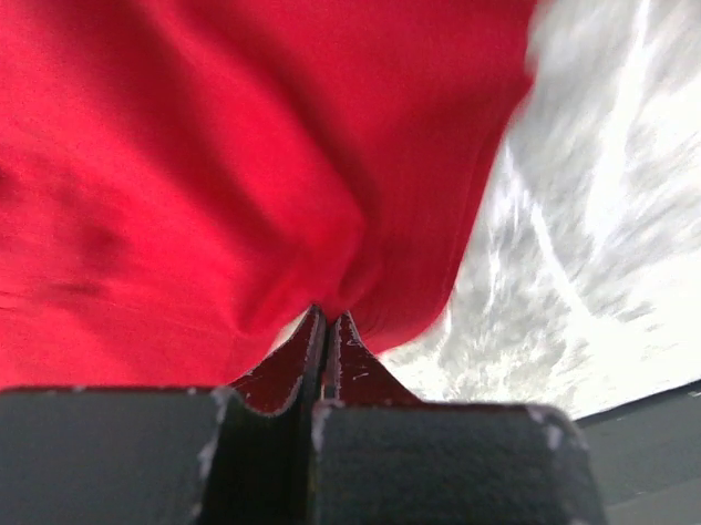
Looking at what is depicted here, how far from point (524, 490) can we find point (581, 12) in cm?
14.5

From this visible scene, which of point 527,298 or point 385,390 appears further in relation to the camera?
point 527,298

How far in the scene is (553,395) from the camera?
205 millimetres

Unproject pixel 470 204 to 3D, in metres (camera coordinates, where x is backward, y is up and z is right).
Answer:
(-0.154, 0.021, 0.042)

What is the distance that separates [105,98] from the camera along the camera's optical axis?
0.13 metres

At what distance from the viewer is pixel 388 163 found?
143 mm

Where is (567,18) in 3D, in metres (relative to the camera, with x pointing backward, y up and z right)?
(-0.128, 0.073, 0.065)

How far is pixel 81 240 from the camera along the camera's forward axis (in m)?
0.16

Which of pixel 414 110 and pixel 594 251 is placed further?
pixel 594 251

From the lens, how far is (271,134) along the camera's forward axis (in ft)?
0.45

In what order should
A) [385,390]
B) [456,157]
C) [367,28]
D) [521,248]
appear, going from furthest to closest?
1. [521,248]
2. [456,157]
3. [367,28]
4. [385,390]

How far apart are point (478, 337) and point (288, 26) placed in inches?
5.47

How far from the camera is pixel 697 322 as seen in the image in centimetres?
18.5

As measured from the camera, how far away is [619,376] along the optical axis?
20.0cm

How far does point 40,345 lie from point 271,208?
0.384 ft

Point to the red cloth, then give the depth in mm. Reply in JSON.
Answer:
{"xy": [218, 162], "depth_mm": 142}

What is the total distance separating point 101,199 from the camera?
0.490ft

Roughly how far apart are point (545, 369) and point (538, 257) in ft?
0.20
